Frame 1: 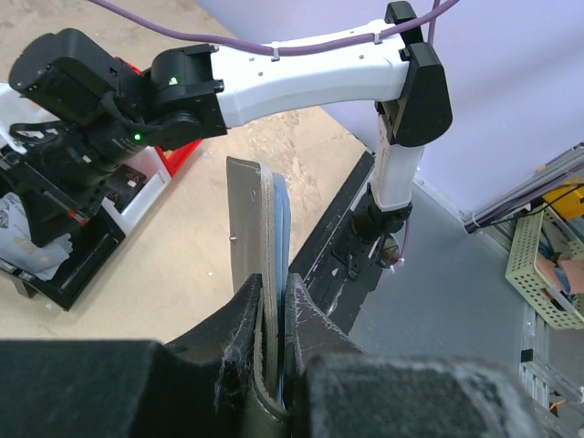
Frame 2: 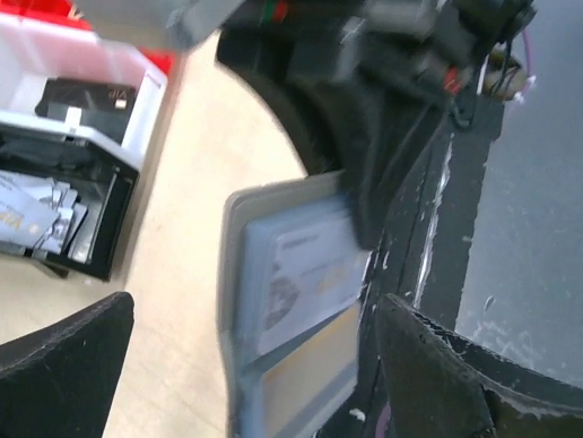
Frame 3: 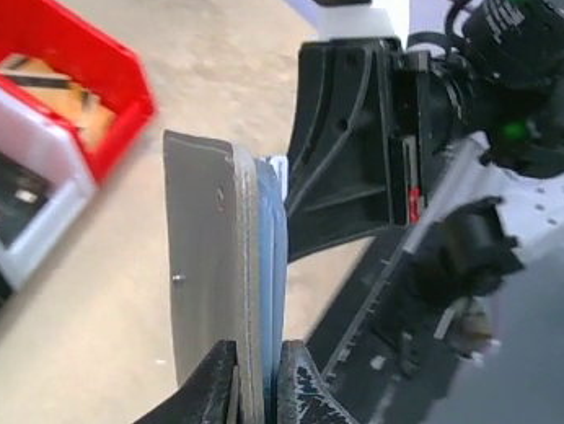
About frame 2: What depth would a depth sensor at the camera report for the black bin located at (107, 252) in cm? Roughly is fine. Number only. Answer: 41
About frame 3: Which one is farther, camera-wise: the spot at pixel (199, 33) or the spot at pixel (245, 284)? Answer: spot at pixel (199, 33)
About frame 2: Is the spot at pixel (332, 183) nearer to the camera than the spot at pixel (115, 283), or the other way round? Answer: spot at pixel (332, 183)
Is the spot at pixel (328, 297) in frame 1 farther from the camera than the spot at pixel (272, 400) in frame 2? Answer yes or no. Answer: Yes.
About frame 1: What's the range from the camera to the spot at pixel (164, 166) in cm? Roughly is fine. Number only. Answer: 55
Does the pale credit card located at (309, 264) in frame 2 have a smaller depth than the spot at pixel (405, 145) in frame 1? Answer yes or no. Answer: Yes.
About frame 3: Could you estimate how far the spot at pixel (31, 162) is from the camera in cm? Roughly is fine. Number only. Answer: 56
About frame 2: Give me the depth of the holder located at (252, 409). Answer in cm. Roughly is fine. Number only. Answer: 18
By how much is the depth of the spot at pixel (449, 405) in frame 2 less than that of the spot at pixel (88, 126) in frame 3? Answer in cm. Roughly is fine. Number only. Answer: 54
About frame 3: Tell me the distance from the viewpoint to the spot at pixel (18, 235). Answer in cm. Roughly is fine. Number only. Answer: 51
